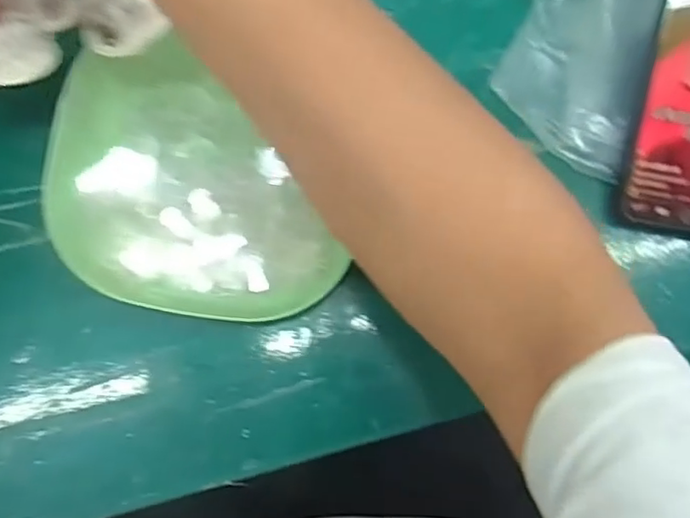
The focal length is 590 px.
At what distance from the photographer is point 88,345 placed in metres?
0.30

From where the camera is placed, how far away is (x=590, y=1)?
0.33 metres

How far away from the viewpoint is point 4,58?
26.5 cm

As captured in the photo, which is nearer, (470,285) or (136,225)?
(470,285)

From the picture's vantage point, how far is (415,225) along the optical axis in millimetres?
211

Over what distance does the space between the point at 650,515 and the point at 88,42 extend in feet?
0.96

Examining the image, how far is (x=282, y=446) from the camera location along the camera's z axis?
0.963 feet

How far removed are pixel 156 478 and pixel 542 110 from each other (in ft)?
0.90

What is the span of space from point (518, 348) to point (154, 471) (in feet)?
0.61

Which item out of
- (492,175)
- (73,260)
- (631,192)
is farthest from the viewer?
(631,192)

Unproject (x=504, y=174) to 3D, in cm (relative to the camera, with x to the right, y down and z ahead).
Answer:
(5.6, -2.8, 20.2)

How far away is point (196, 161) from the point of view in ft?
1.03

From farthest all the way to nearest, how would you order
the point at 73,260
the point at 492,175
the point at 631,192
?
the point at 631,192 → the point at 73,260 → the point at 492,175

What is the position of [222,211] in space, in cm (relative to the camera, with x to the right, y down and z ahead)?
(-6.0, -2.2, 30.4)

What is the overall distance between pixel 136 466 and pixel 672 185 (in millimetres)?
311

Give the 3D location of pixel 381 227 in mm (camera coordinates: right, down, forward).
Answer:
(15, -11, 219)

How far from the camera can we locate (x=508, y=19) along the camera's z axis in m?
0.33

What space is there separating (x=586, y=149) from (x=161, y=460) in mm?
275

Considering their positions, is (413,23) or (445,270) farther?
(413,23)

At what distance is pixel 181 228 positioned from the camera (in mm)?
298

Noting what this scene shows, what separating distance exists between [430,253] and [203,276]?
0.13 metres

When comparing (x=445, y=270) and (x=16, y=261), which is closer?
(x=445, y=270)

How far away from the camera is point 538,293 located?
20.2cm
